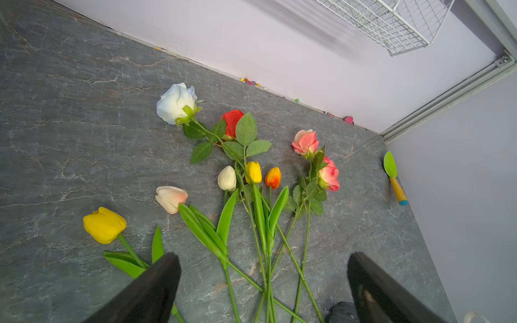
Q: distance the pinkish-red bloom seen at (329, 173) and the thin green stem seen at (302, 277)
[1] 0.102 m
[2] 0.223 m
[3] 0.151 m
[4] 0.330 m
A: 2
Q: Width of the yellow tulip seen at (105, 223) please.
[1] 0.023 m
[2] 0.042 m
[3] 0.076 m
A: 2
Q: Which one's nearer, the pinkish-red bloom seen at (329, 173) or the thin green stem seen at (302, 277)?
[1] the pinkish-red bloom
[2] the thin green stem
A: 2
